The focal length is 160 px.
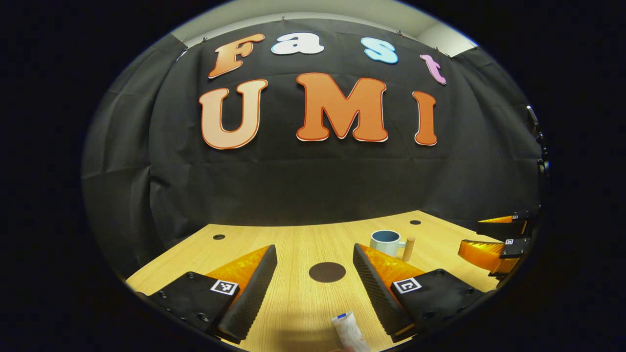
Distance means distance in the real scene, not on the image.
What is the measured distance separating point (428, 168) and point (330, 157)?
0.527 metres

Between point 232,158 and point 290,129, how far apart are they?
0.276 metres

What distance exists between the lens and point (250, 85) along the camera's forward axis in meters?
0.523

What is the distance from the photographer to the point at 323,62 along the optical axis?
0.529 m

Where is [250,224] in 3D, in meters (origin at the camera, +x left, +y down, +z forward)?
(0.272, 0.220, 0.622)

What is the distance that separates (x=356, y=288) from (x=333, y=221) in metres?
0.433

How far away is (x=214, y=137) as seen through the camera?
1.790ft

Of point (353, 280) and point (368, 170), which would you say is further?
point (368, 170)

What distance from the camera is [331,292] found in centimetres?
21.2

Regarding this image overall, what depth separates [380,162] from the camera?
0.642 meters

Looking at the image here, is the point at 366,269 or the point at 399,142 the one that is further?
the point at 399,142

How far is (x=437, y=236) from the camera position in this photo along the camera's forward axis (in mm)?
338

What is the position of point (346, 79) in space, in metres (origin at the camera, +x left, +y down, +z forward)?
(-0.148, -0.509, 0.549)

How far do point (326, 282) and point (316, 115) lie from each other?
2.017 ft

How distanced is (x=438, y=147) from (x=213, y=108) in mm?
1138

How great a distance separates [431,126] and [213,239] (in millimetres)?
1106

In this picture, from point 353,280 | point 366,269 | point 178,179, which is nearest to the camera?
point 366,269

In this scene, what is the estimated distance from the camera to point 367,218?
66.1 cm

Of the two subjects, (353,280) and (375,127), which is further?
(375,127)

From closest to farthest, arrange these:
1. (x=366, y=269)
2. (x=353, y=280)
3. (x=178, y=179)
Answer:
1. (x=366, y=269)
2. (x=353, y=280)
3. (x=178, y=179)

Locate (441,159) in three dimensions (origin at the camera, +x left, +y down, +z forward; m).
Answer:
(-0.712, -0.129, 0.639)

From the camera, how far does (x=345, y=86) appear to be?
21.88 inches

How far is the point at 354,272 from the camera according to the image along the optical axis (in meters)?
0.273
